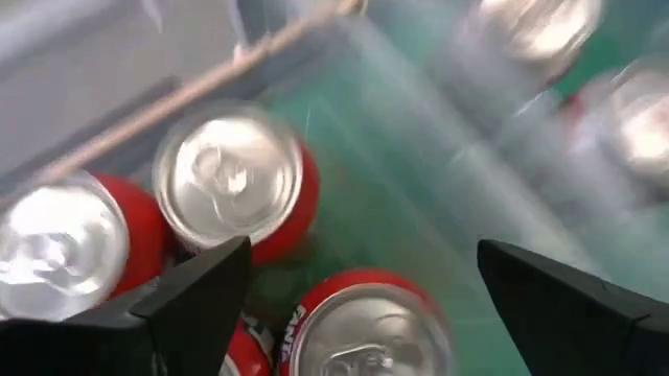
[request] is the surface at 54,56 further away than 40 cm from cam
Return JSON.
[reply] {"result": false}
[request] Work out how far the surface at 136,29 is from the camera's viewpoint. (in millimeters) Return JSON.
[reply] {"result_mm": 268}
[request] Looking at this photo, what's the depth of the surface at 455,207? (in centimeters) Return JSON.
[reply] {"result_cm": 23.9}
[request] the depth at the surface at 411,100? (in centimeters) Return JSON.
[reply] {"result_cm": 25.9}
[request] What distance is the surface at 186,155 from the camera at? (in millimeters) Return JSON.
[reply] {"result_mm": 117}
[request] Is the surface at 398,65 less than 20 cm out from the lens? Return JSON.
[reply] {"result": false}
